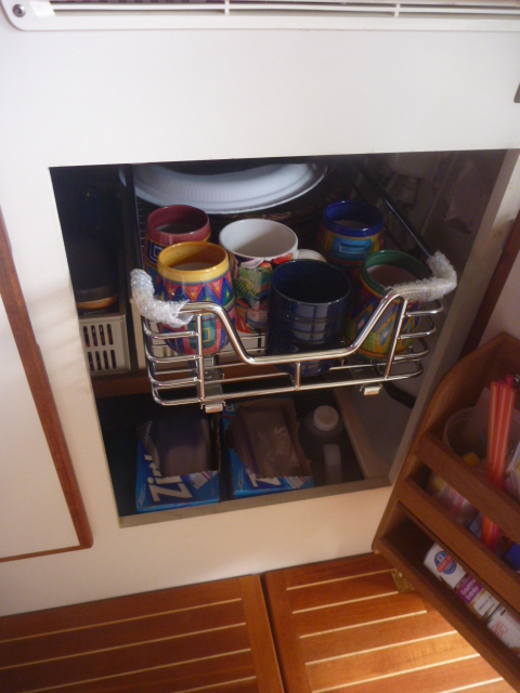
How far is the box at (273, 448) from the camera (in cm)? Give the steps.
Edge pixels: (257, 400), (272, 494)
True size ≈ 15.7 cm
Apparent size = √((272 − 257)² + (494 − 400)²) = 95 px
Focal length ≈ 560 px
Distance from the camera = focal length × true size ÷ apparent size = 560 × 15.7 ÷ 95 = 92.5 cm
